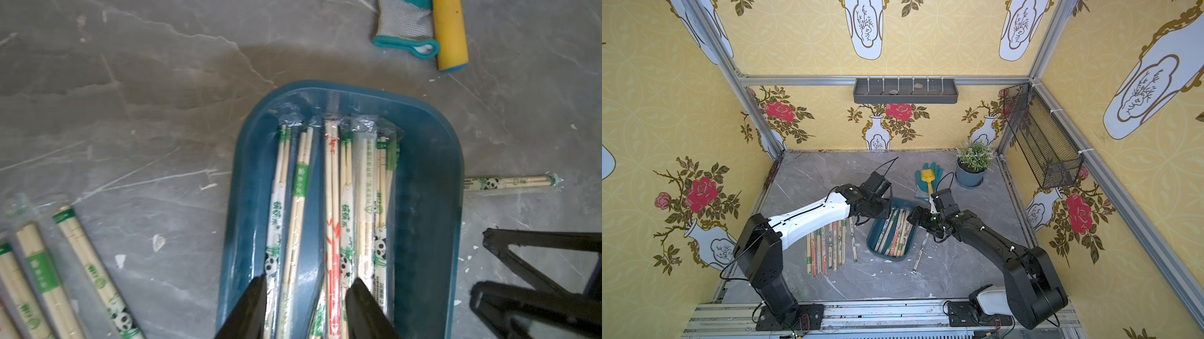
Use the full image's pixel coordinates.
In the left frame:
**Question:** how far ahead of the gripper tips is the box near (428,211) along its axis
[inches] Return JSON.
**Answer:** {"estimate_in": 3.5}

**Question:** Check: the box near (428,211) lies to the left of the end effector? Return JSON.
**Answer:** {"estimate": false}

